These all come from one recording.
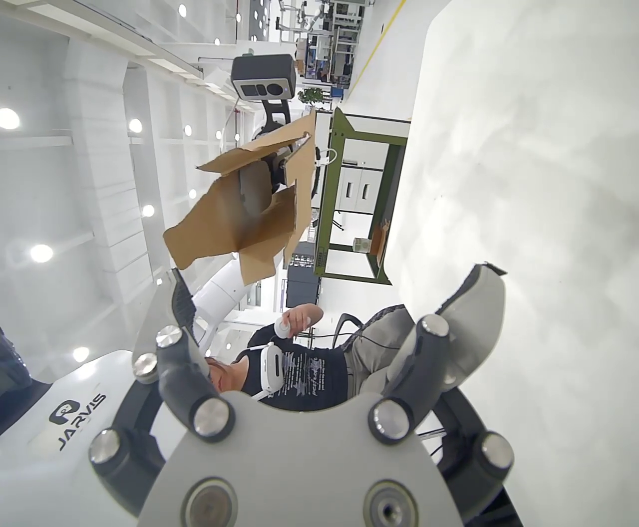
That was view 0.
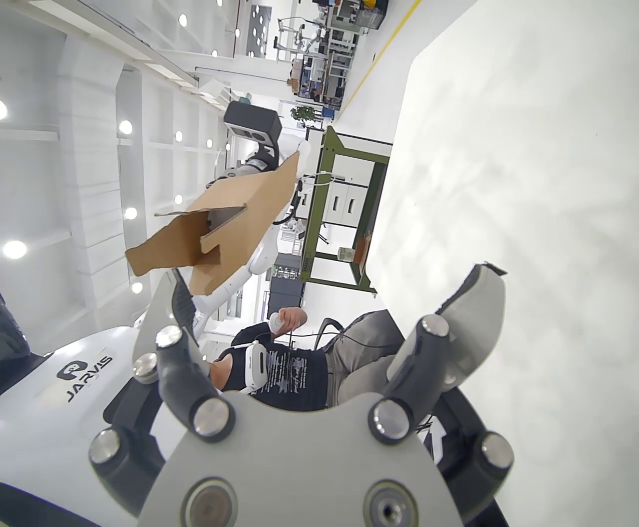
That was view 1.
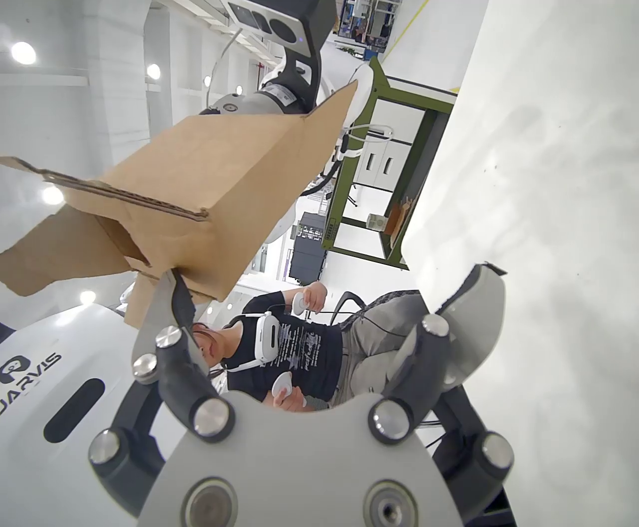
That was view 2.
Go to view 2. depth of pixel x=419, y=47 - 2.57 meters
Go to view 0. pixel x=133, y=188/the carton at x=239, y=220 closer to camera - the carton at x=239, y=220
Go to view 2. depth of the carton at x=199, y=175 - 0.11 meters
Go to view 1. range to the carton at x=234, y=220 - 0.25 meters
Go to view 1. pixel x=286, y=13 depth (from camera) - 4.91 meters
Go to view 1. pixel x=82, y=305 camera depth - 3.98 meters
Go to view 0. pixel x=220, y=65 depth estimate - 5.02 meters
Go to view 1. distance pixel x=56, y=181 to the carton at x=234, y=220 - 4.97 meters
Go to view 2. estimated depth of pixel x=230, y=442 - 0.05 meters
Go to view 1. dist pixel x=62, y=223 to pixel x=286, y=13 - 5.98 meters
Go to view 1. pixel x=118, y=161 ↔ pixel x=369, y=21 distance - 4.58 meters
